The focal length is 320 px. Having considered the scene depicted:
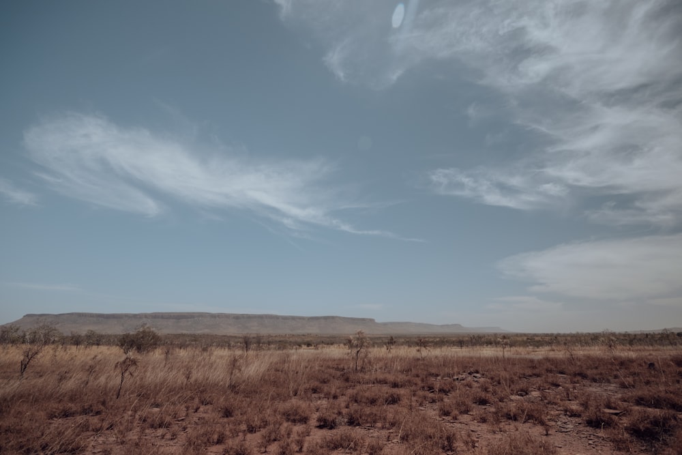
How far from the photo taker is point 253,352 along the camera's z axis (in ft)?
66.5

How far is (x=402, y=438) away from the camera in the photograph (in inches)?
238

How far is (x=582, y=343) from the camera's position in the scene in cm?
2997

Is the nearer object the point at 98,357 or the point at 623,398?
the point at 623,398

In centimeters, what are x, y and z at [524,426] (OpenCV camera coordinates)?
(388, 420, 668)

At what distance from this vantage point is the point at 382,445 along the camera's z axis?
555cm

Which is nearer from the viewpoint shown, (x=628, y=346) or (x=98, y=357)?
(x=98, y=357)

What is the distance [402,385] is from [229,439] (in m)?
6.26

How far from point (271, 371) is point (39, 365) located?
8.08m

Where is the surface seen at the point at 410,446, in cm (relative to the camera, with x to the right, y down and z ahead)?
(121, 383, 554)

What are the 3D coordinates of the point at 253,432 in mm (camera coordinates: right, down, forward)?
(-1834, 4282, 6625)

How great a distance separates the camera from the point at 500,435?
6.14 m

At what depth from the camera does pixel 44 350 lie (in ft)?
53.8

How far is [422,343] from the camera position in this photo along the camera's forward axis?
21594mm

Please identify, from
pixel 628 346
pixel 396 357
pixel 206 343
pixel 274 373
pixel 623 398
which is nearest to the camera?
pixel 623 398

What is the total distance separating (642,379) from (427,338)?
53.6 m

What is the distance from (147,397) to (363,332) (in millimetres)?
9292

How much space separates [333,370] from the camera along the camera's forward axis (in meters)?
13.0

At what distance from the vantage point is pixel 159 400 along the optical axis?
27.1 ft

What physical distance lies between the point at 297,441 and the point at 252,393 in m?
3.98

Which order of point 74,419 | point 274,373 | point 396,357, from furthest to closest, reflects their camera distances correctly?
point 396,357, point 274,373, point 74,419

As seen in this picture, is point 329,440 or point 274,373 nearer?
point 329,440

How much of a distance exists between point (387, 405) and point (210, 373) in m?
6.00
